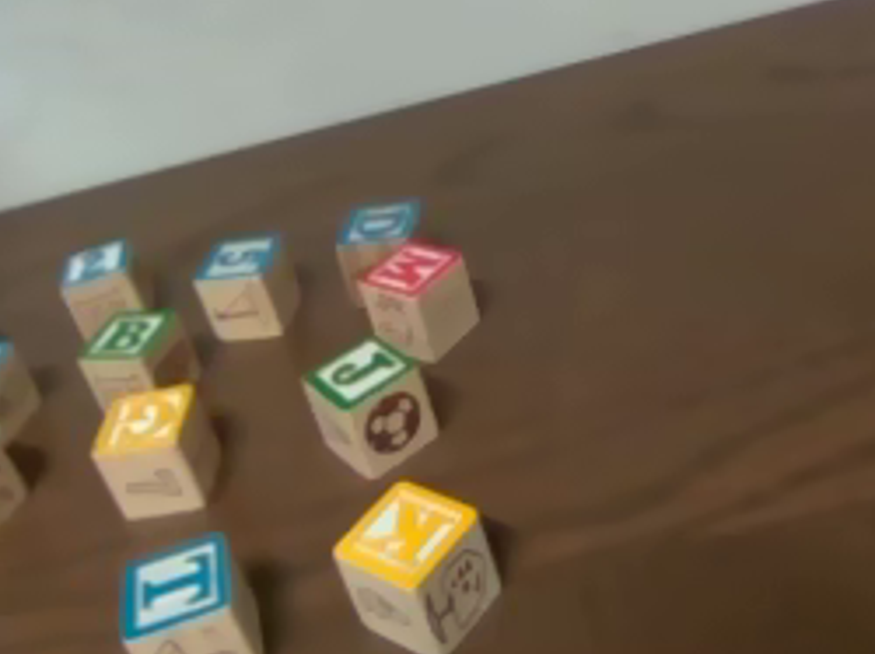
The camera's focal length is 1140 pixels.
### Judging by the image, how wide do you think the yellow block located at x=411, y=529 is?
2.8cm

